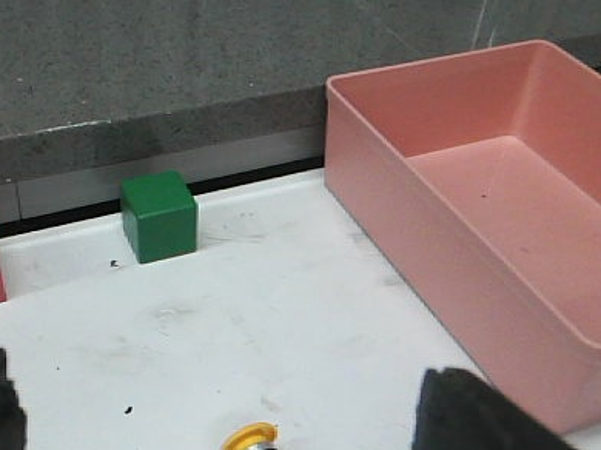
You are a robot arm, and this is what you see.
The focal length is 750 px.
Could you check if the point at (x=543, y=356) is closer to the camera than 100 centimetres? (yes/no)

yes

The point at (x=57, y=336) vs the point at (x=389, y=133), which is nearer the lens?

the point at (x=57, y=336)

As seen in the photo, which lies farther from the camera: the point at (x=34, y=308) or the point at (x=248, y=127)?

the point at (x=248, y=127)

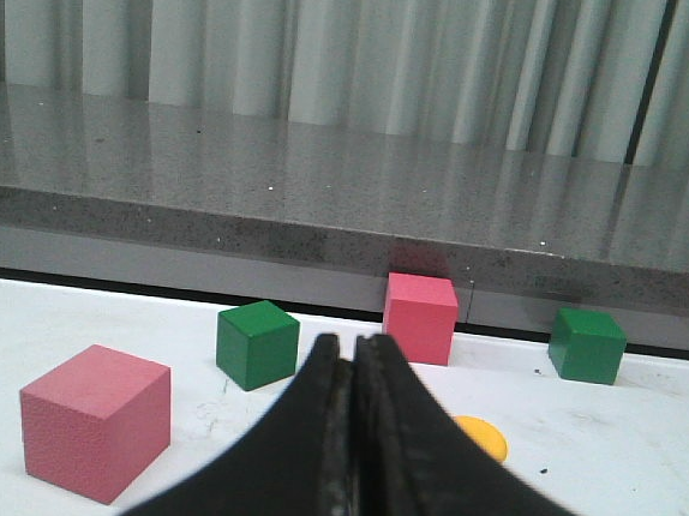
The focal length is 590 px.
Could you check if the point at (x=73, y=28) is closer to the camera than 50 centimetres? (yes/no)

no

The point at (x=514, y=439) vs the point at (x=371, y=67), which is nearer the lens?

the point at (x=514, y=439)

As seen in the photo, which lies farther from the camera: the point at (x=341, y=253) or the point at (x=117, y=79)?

the point at (x=117, y=79)

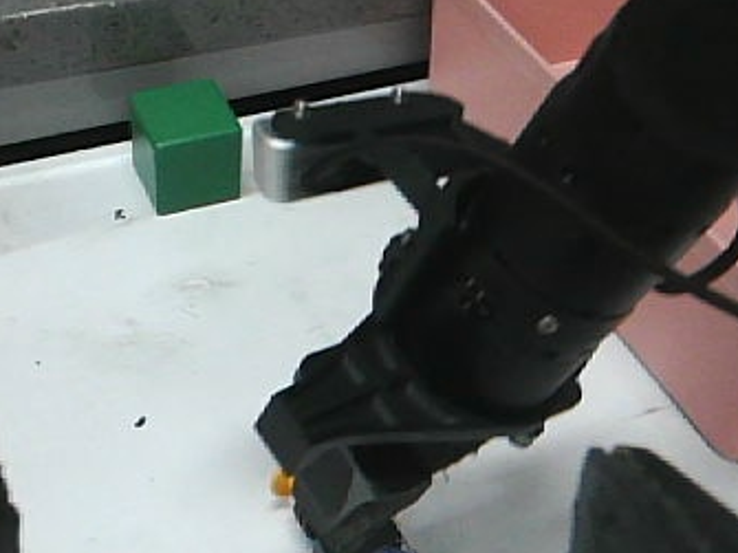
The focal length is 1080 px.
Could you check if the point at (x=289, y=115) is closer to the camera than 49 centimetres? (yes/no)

yes

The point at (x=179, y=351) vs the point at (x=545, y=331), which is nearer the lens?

the point at (x=545, y=331)

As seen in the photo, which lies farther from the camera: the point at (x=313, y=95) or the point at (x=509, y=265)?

the point at (x=313, y=95)

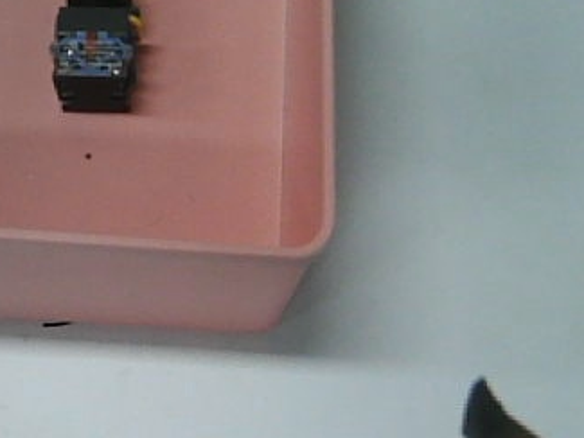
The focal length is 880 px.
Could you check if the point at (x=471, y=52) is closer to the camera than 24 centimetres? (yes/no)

no

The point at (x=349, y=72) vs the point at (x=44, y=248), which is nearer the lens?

the point at (x=44, y=248)

